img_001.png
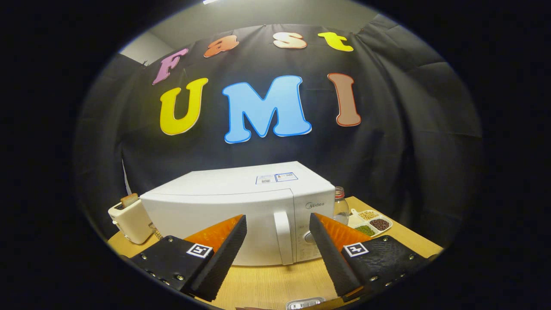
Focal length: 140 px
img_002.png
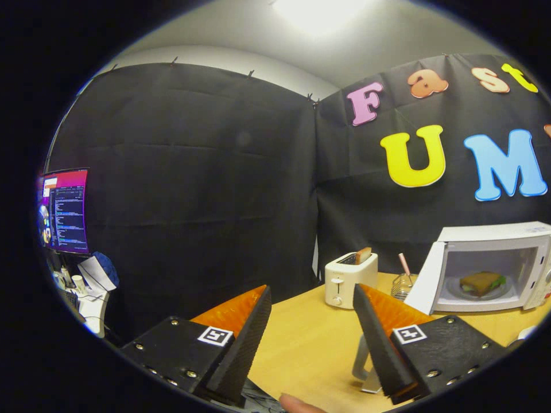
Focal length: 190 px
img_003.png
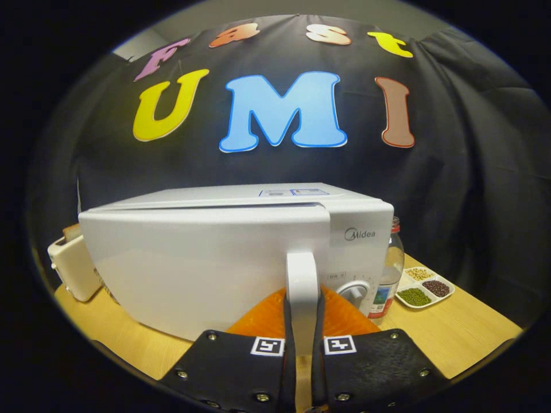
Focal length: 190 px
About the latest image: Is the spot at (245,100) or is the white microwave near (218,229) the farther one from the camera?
The spot at (245,100).
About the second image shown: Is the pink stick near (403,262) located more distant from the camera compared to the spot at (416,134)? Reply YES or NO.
NO.
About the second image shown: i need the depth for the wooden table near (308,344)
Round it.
About 13 inches.
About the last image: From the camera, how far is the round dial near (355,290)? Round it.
About 6 inches.
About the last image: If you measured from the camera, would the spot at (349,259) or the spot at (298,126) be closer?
The spot at (349,259).
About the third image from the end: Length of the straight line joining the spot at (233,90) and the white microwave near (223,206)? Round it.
About 21 inches.
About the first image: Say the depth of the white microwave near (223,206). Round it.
About 8 inches.
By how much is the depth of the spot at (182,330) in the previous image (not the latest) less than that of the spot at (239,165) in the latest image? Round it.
17 inches.
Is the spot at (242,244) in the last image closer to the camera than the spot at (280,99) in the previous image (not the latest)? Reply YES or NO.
YES.
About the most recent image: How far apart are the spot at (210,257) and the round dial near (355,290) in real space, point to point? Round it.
About 6 inches.
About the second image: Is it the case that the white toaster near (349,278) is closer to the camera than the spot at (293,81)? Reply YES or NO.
YES.
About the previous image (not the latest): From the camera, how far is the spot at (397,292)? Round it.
About 16 inches.
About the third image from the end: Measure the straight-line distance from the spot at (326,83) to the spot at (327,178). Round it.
About 19 inches.
